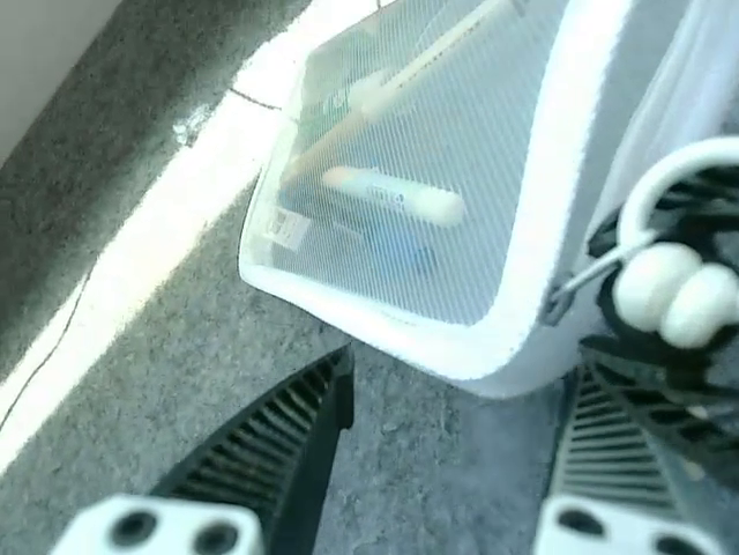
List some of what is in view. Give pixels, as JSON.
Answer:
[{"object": "pale marker", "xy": [393, 197]}, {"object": "long pencil", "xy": [427, 59]}]

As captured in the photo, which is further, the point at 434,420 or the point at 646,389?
the point at 434,420

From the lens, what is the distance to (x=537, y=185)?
8.9cm

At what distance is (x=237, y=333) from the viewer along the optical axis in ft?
0.913

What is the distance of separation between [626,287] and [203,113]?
0.995 feet

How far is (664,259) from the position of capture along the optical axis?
0.066m

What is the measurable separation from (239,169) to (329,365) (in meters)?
0.208

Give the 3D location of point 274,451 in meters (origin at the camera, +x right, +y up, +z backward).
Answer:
(-0.016, -0.030, -0.091)

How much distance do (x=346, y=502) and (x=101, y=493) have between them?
0.148 m

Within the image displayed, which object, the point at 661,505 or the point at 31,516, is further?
the point at 31,516

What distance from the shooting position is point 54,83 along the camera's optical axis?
1.226 ft

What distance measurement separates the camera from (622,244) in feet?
0.240

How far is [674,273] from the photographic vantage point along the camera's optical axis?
0.065 metres

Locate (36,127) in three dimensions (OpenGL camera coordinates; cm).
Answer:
(-24.0, 10.8, -37.7)

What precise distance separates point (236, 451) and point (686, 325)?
0.071 metres

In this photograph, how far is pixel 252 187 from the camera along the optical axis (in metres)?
0.296

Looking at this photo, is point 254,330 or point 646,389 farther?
point 254,330

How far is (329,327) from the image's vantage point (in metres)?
0.259
